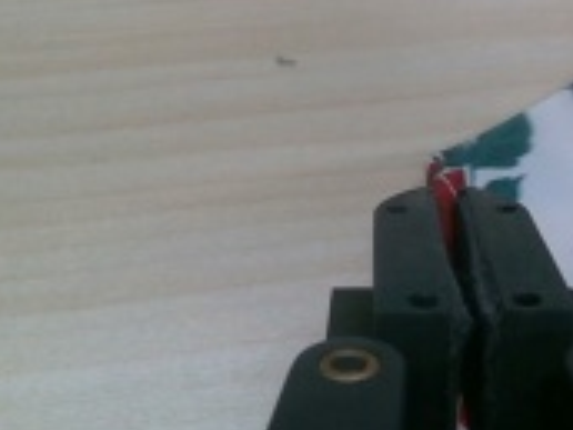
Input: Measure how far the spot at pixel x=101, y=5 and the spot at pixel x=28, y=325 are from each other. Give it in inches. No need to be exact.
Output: Somewhere around 3 in.
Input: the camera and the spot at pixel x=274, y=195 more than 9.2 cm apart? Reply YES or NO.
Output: YES.
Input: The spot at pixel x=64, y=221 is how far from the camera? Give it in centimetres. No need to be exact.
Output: The depth is 14 cm.
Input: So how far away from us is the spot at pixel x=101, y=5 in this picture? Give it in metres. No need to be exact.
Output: The depth is 0.17 m.
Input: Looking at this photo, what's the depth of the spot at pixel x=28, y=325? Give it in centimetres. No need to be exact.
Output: Depth: 14 cm.
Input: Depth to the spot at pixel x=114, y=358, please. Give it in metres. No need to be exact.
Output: Close to 0.13 m.
